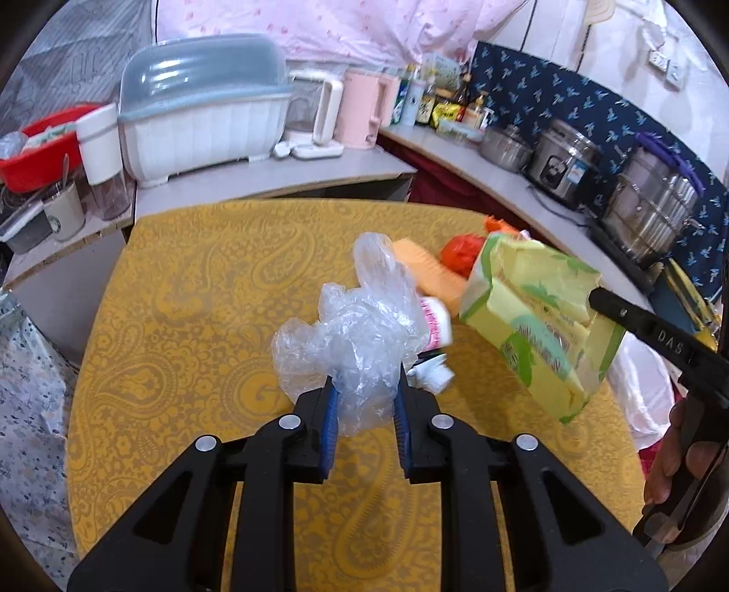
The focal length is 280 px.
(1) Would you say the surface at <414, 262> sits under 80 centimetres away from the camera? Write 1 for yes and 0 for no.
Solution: 1
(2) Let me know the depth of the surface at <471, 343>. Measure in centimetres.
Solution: 29.8 centimetres
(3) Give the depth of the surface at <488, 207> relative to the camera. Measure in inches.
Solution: 26.1 inches
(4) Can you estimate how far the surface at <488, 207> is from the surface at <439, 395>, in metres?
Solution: 0.584 metres
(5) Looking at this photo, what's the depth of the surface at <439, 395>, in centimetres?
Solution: 24.9 centimetres
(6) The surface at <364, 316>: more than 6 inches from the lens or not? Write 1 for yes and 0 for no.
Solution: 0
